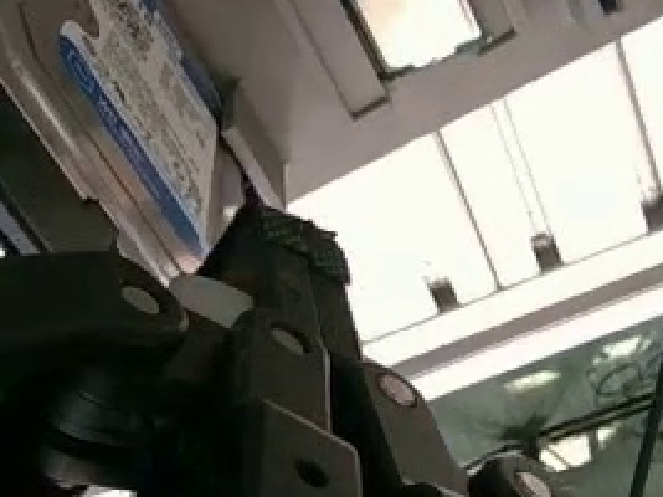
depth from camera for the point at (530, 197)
Looks like 36.3 cm.
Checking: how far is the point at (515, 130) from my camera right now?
The camera is 35.1 cm from the point at (515, 130).
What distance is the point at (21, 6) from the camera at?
Roughly 19.0 cm from the viewpoint.
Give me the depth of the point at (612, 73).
Approximately 34.4 cm.
